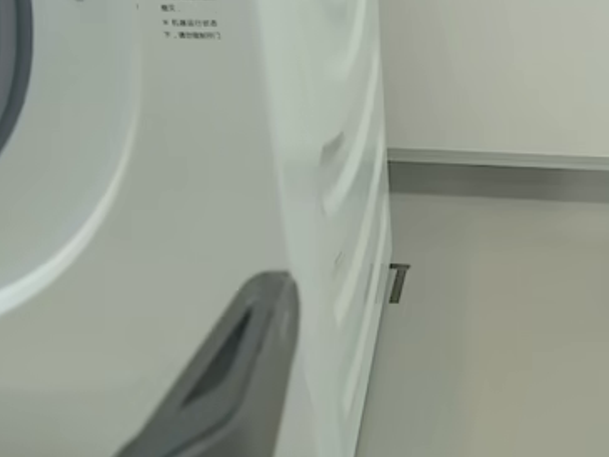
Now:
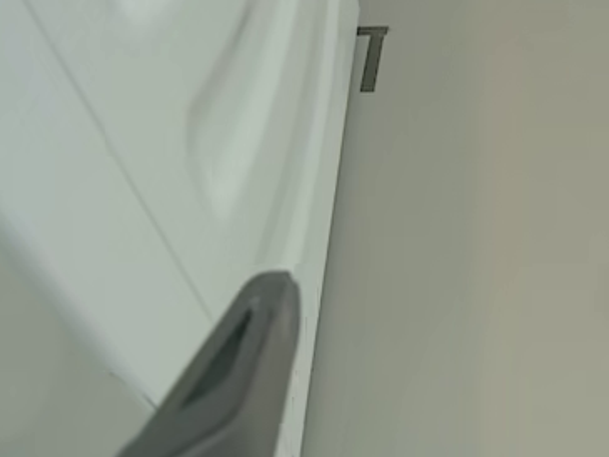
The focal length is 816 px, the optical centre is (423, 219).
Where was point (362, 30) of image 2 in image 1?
[393, 265]
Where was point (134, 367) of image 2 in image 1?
[306, 373]
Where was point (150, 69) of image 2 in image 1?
[326, 237]
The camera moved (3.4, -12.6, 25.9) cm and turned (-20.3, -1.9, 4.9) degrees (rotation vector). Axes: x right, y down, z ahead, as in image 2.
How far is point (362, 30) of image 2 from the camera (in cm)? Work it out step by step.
In image 1: (393, 265)
Lens distortion: small
Without the rotation = (393, 265) rotated by (20.3, 1.9, -4.9) degrees = (411, -30)
Shift in y = -30 − 30 = -60 px
Pixels from centre = -30 − 219 = -249 px
Depth = (focal length × move down − pixels from centre × move ahead) ÷ shift = (816 × (-12.6) − (-249) × 25.9) ÷ (-60) = (-10281.6 − (-6449.1)) ÷ (-60) = -3832.5 ÷ (-60) = 63.9 cm
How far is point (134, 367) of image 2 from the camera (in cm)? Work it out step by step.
In image 1: (306, 373)
Lens distortion: small
Without the rotation = (306, 373) rotated by (20.3, 1.9, -4.9) degrees = (335, 89)
Shift in y = 89 − 367 = -278 px
Pixels from centre = 89 − 219 = -130 px
Depth = (focal length × move down − pixels from centre × move ahead) ÷ shift = (816 × (-12.6) − (-130) × 25.9) ÷ (-278) = (-10281.6 − (-3367)) ÷ (-278) = -6914.6 ÷ (-278) = 24.9 cm
